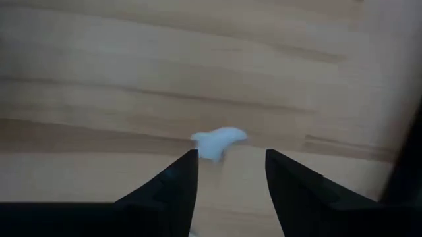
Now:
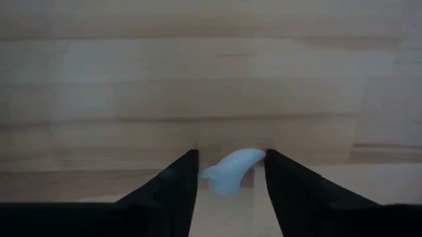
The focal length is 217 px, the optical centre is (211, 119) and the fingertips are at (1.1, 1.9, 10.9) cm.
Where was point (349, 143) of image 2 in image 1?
[303, 135]
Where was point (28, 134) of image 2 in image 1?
[36, 88]
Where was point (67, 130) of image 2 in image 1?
[74, 90]
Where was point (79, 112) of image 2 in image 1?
[88, 76]
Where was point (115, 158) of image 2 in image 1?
[113, 121]
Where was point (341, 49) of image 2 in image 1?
[304, 59]
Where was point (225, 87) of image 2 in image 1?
[215, 75]
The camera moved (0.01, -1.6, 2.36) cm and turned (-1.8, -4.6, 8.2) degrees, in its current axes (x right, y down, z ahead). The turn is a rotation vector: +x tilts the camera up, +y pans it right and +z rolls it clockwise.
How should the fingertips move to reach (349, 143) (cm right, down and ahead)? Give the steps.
In image 1: (303, 135)
Lens distortion: small
Without the rotation = (303, 135) rotated by (1.8, 4.6, -8.2) degrees = (325, 114)
Disparity in y = 114 − 143 = -29 px
Pixels from centre = 114 − 119 = -5 px
Depth = (focal length × move down − pixels from centre × move ahead) / disparity = (217 × (-1.6) − (-5) × 2.36) / (-29) = (-347.2 − (-11.8)) / (-29) = -335.4 / (-29) = 11.6 cm
Right of the camera = (x − centre x) × depth / focal length = (349 − 211) × 11.6 / 217 = 7.4 cm
Down from the camera = (y − centre y) × depth / focal length = (143 − 119) × 11.6 / 217 = 1.3 cm
From the fingertips = (right, down, depth) − fingertips = (7.4, 1.3, 11.6) − (1.1, 1.9, 10.9) = (6.3, -0.6, 0.7) cm
Would closing now pinch that exact spot? no
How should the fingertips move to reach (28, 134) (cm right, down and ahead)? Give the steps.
In image 1: (36, 88)
Lens distortion: small
Without the rotation = (36, 88) rotated by (1.8, 4.6, -8.2) degrees = (60, 106)
Disparity in x = 60 − 28 = 32 px
Pixels from centre = 60 − 211 = -151 px
Depth = (focal length × move right − pixels from centre × move ahead) / disparity = (217 × 0.01 − (-151) × 2.36) / 32 = (2.17 − (-356.36)) / 32 = 358.53 / 32 = 11.2 cm
Right of the camera ≈ -9.6 cm
Down from the camera ≈ 0.8 cm
From the fingertips = (right, down, depth) − fingertips = (-9.6, 0.8, 11.2) − (1.1, 1.9, 10.9) = (-10.7, -1.1, 0.3) cm
Would closing now pinch that exact spot? no
